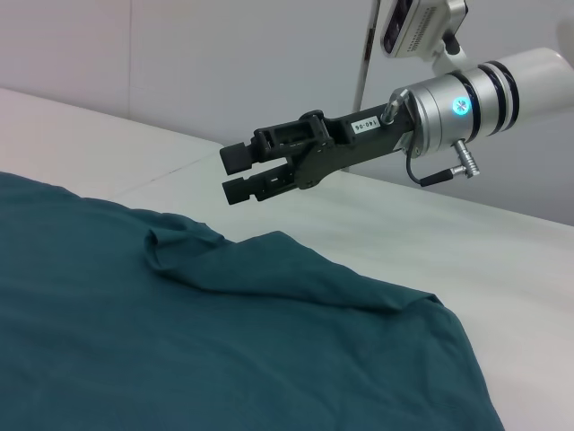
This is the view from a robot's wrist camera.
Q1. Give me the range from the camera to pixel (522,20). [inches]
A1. That's 25.9 in.

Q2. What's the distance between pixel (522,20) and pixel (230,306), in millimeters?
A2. The distance is about 503 mm.

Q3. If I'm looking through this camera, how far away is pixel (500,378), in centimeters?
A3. 39.4 cm or so.

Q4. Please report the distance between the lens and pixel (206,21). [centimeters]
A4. Close to 81.6 cm.

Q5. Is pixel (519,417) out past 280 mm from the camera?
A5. Yep.

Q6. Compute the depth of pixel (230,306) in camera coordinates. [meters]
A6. Around 0.429 m.

